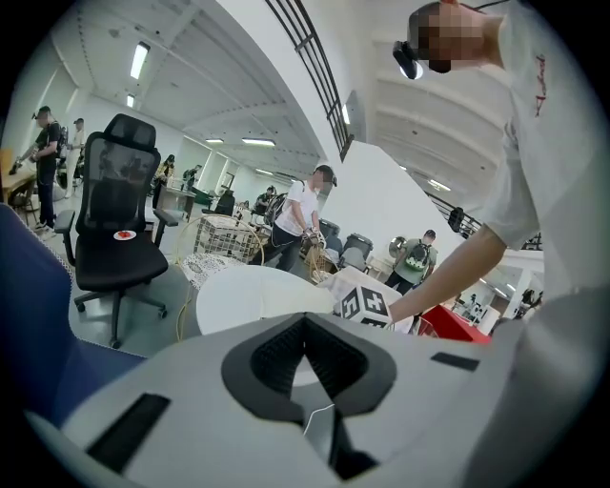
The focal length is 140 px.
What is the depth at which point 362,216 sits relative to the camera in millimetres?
3644

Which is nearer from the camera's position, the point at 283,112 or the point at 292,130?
the point at 283,112

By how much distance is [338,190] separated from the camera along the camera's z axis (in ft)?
12.730

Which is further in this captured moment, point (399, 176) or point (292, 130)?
point (399, 176)

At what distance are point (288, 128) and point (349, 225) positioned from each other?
9.206 ft

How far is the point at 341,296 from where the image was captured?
972mm

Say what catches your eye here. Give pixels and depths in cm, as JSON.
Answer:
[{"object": "table", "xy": [237, 296], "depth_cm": 40.3}]

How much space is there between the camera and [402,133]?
4.496 meters

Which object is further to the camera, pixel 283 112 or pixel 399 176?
pixel 399 176

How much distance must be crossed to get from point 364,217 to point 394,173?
1.505 meters

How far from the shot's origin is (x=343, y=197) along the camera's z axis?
3.827 metres

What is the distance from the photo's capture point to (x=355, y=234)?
307.9cm

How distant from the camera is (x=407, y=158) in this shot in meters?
5.626

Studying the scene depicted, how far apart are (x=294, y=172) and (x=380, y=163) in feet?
11.227

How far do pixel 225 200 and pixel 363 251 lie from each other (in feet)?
12.024

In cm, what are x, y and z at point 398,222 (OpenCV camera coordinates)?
(245.0, -53.3, 332.1)

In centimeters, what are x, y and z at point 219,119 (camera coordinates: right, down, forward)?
(-225.4, -330.2, 279.8)

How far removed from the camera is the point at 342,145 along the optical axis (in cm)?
373.2
